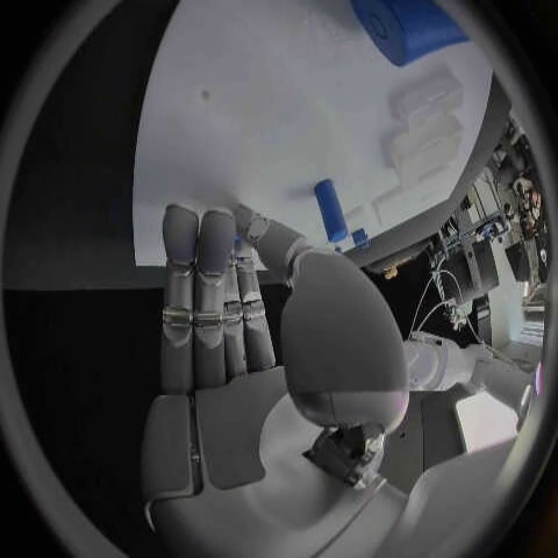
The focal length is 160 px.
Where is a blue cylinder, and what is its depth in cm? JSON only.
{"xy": [330, 208], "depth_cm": 10.8}
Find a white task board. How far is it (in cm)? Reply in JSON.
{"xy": [255, 104], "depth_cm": 5.7}
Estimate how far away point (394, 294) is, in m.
2.430
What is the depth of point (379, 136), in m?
0.087
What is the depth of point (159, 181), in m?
0.075
